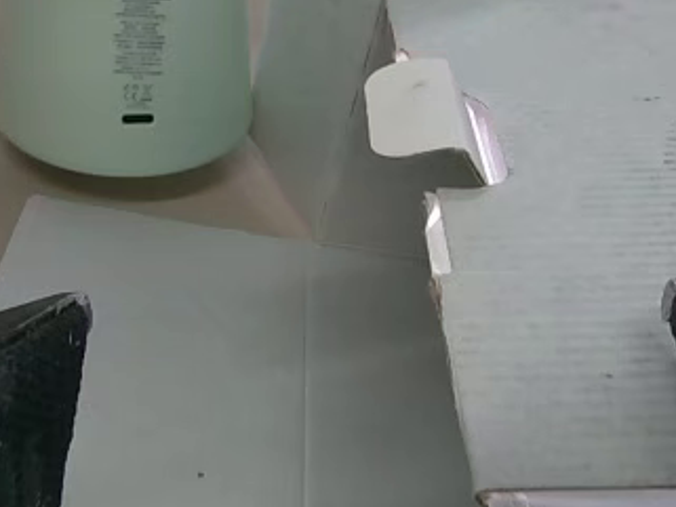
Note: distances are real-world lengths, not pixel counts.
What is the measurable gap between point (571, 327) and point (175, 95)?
0.159m

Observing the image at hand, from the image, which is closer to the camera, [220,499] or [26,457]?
[26,457]

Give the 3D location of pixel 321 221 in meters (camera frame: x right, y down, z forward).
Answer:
(-0.005, -0.010, 0.254)

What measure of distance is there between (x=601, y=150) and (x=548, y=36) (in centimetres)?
4.2

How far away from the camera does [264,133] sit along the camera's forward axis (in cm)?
28.1

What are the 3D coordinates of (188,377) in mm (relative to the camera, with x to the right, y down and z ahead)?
(-37, 30, 202)

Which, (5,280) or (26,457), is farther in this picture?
(5,280)

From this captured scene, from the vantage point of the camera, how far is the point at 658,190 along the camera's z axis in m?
0.134

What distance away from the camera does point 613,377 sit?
10.6cm

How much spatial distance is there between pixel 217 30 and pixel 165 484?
13.1 centimetres

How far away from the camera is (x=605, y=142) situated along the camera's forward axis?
0.472ft

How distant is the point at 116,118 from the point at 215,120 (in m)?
0.032

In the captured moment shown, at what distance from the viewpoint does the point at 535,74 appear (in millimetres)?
161

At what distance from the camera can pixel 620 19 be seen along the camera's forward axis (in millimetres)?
177

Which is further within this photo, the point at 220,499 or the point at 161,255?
the point at 161,255

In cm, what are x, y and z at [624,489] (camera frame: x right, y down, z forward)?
(3.2, 2.7, 9.4)

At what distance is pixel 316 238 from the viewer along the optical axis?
0.835 feet

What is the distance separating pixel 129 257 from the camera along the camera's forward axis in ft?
0.755

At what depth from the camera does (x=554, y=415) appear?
0.339 feet

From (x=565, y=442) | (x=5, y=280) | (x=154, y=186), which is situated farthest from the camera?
(x=154, y=186)

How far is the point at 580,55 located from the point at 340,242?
108 mm

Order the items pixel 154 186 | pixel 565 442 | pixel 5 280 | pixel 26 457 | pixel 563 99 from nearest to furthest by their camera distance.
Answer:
1. pixel 26 457
2. pixel 565 442
3. pixel 563 99
4. pixel 5 280
5. pixel 154 186

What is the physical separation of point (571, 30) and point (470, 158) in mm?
57
